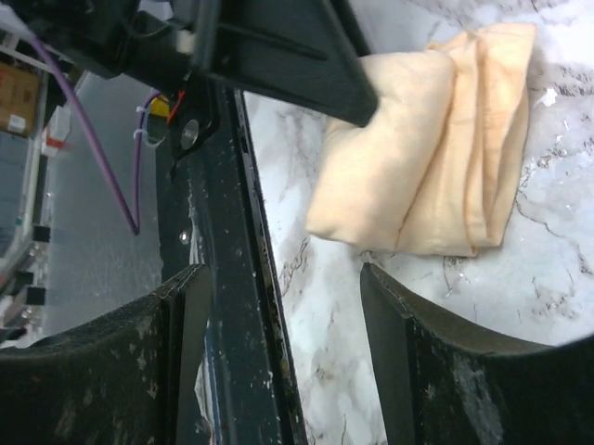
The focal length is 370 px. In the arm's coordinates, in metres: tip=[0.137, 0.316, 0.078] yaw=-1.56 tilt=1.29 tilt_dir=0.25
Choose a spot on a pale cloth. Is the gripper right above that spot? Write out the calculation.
Pale cloth: pixel (421, 181)
Going straight down, the gripper lands at: (367, 290)
Offset right in the picture ≈ 0.046 m
Offset up in the picture ≈ 0.041 m
Picture right, in the arm's axes = (cos(yaw), sin(yaw)) = (cos(-1.56), sin(-1.56)) = (0.011, -1.000)
Picture up, in the arm's axes = (-sin(yaw), cos(yaw)) = (1.000, 0.011)
Move = offset right × picture right + offset up × picture up = 0.046 × (0.011, -1.000) + 0.041 × (1.000, 0.011) = (0.042, -0.046) m
New position = tip + move = (0.137, 0.316) + (0.042, -0.046) = (0.179, 0.270) m
Length of the move = √(0.042² + (-0.046)²) = 0.062 m
Lined up (within 0.02 m)? 0.062 ≥ 0.02, so no
